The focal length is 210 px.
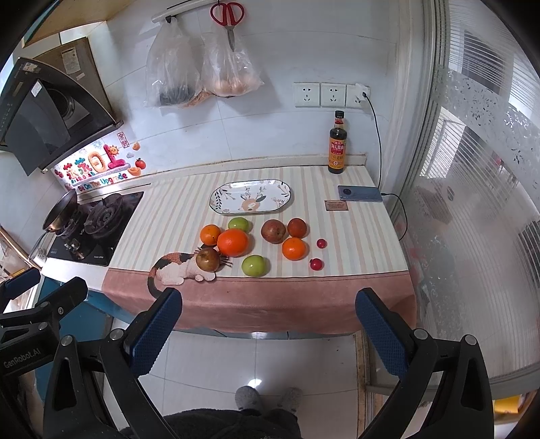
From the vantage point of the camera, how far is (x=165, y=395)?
872 mm

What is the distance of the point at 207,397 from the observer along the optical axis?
88.3 centimetres

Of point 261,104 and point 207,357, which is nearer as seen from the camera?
point 261,104

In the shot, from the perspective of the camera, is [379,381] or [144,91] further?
[379,381]

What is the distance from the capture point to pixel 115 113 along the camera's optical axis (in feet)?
1.912

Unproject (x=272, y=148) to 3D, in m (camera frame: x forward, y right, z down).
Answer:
(0.764, 0.017, -0.313)

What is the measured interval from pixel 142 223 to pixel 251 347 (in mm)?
889

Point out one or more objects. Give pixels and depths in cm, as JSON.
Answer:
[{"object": "oval plate", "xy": [251, 197], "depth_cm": 71.0}, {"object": "green apple", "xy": [254, 265], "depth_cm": 50.4}]

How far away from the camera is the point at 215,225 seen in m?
0.607

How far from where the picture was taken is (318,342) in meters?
1.053

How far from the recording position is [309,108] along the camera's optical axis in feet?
2.054

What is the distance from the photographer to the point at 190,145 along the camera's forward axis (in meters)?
0.753

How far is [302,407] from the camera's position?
32.13 inches

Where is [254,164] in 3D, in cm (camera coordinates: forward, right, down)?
(81.4, -5.5, -26.2)

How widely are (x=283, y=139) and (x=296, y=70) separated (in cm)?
27.3

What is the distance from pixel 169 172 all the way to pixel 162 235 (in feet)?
1.127

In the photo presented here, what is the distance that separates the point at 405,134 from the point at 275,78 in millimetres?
455

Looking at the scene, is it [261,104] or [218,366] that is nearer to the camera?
[261,104]
